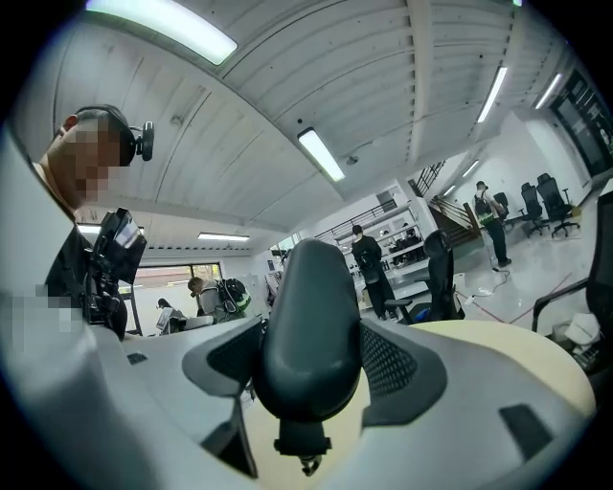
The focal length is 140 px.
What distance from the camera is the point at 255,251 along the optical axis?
5047mm

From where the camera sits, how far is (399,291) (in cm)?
282.3

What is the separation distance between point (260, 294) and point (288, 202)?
9.789ft

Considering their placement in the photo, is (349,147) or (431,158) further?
(431,158)

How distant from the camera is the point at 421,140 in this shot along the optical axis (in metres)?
1.864

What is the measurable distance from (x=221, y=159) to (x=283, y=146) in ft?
2.631

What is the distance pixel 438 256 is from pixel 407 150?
112.18 inches

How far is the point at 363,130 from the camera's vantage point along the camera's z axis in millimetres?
1714

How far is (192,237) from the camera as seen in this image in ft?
9.337

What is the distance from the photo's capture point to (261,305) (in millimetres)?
4148

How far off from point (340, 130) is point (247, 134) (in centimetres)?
121.5

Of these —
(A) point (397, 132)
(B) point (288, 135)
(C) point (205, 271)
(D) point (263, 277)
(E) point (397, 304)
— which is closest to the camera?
(E) point (397, 304)

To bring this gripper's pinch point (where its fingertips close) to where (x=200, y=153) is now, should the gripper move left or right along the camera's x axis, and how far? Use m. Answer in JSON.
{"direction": "left", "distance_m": 1.268}

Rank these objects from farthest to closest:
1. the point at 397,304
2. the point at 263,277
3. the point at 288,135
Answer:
the point at 263,277, the point at 288,135, the point at 397,304

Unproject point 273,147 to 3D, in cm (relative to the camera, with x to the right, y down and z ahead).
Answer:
(-47.5, -129.6, 162.4)

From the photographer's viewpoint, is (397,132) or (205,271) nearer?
(397,132)

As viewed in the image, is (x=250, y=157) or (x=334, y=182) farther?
(x=334, y=182)

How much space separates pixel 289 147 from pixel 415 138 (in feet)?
7.556

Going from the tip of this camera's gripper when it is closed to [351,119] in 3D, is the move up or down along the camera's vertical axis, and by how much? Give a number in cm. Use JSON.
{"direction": "up", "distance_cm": 174.4}

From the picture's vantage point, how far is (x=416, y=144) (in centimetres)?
200.6

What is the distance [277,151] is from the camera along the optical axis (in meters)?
1.707

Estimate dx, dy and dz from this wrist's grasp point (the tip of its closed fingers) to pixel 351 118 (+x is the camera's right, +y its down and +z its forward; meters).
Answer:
(0.541, -1.748, 1.368)

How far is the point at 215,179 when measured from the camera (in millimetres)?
1725

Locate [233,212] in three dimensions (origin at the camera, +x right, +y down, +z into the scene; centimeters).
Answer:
(-153.7, -69.6, 264.7)

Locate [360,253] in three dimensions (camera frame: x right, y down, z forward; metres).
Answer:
(0.814, 0.089, 2.258)

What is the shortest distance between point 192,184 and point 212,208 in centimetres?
67.0

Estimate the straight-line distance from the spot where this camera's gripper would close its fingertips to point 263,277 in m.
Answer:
5.524
